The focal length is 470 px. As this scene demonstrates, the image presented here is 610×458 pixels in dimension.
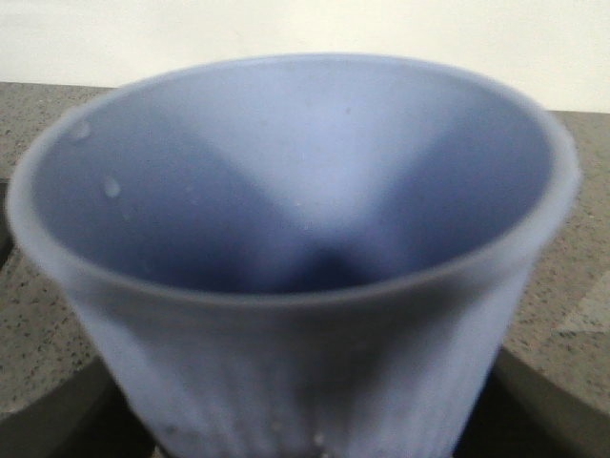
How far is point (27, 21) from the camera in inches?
12.07

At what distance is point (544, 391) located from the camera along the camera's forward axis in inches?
2.97

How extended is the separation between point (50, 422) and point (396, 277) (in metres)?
0.079

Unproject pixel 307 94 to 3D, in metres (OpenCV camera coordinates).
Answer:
(0.000, -0.029, 0.111)

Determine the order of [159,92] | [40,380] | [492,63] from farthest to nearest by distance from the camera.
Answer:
[492,63] > [40,380] > [159,92]

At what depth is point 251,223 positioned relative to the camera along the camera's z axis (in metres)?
0.123

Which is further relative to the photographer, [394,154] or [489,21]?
[489,21]

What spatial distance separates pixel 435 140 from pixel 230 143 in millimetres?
47

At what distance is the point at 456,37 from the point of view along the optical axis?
31.5 centimetres

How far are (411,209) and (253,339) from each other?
7.0 cm

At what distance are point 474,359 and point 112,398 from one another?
56 mm

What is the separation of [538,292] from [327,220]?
0.538 feet

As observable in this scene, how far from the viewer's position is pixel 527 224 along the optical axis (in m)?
0.060

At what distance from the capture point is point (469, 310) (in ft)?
0.184

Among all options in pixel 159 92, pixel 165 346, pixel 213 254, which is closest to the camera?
pixel 165 346

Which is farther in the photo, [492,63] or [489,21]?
[492,63]

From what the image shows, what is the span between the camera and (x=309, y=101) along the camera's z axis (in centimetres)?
11.1

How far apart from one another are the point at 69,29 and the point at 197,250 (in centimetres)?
27.1

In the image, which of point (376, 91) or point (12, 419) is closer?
point (12, 419)

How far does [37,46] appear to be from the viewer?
31.9 cm

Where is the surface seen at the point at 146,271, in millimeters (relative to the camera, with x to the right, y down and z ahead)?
(-35, 11, 100)

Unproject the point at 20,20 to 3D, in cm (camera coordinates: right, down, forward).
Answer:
(-18.8, -12.9, 30.6)

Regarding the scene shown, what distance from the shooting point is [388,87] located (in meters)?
0.105
